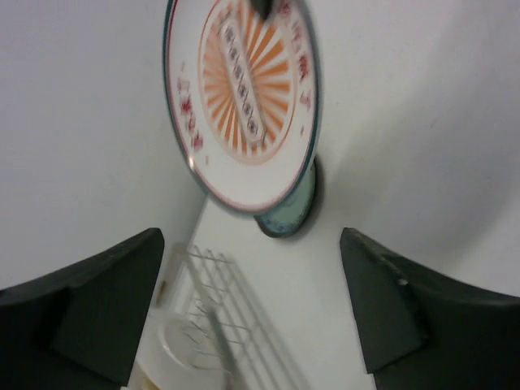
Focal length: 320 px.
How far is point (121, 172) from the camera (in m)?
0.721
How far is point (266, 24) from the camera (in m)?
0.188
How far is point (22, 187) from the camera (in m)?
0.661
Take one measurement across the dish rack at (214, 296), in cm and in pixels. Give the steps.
Physical span ≈ 12.8 cm
Opposite edges: (193, 350), (262, 309)
Span in pixels = √((262 - 193)² + (350 - 309)²) = 80 px
